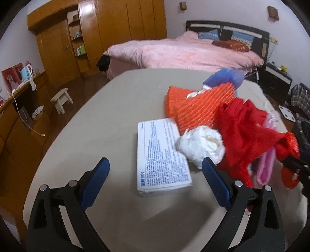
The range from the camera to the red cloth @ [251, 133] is 10.6cm.
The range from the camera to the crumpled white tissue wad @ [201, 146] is 11.9cm.
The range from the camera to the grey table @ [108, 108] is 27.2cm.
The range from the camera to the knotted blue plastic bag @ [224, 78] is 17.5cm.
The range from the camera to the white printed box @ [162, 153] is 13.3cm.
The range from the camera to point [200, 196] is 11.6cm.
